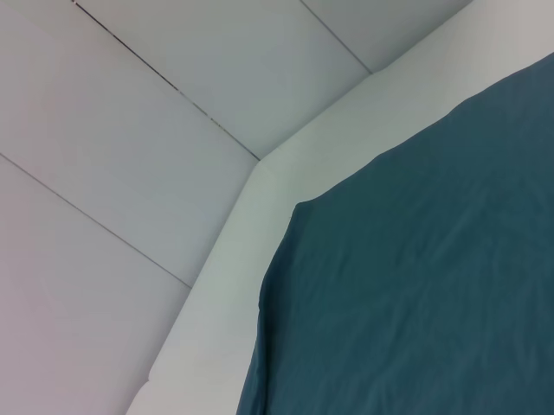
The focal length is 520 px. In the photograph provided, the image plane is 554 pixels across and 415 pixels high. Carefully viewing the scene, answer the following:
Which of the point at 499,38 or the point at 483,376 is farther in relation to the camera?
the point at 499,38

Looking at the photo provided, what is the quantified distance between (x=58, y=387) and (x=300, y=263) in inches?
18.64

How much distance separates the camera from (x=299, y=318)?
0.620m

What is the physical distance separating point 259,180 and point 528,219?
791 mm

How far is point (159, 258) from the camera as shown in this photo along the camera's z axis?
3.450 feet

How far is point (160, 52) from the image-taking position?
1.123 metres

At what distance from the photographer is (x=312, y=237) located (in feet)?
2.425

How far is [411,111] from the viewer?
75.0cm

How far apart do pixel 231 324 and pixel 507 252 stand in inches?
18.13

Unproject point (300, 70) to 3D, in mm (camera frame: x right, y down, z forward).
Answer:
(38, -279, 1051)

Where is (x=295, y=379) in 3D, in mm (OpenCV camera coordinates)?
(14, 175, 540)

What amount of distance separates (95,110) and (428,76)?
25.50 inches

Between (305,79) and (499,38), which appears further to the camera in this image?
(305,79)

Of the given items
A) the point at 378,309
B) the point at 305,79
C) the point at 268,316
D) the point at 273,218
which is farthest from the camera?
the point at 305,79

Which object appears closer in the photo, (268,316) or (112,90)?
(268,316)

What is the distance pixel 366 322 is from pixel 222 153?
801mm

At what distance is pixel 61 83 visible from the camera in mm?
1023

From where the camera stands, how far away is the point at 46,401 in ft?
2.791

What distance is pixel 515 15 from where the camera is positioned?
68.5 cm

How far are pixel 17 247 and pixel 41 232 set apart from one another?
47 millimetres

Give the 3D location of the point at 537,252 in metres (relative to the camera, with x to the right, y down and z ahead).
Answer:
(0.191, 0.032, 0.396)

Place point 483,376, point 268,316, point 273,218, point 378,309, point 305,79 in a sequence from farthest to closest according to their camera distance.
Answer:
point 305,79, point 273,218, point 268,316, point 378,309, point 483,376

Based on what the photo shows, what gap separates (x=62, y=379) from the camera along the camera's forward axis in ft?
2.874
